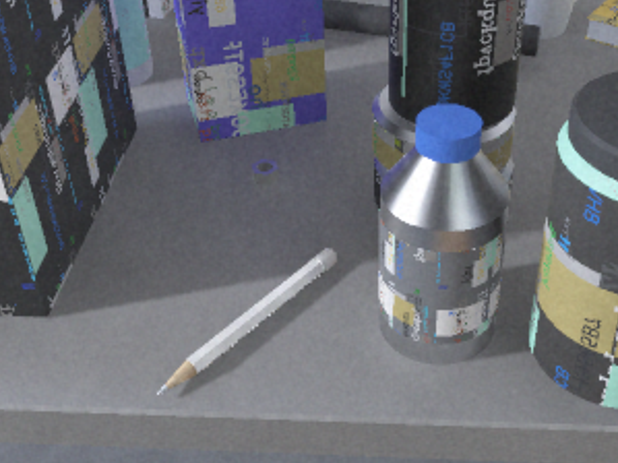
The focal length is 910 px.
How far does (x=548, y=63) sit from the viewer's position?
0.700 metres

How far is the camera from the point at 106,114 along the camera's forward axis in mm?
582

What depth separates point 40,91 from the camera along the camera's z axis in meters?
0.479

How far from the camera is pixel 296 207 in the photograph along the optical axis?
571mm

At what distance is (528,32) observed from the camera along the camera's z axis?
27.23 inches

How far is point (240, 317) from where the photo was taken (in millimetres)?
484

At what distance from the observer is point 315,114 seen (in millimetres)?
640
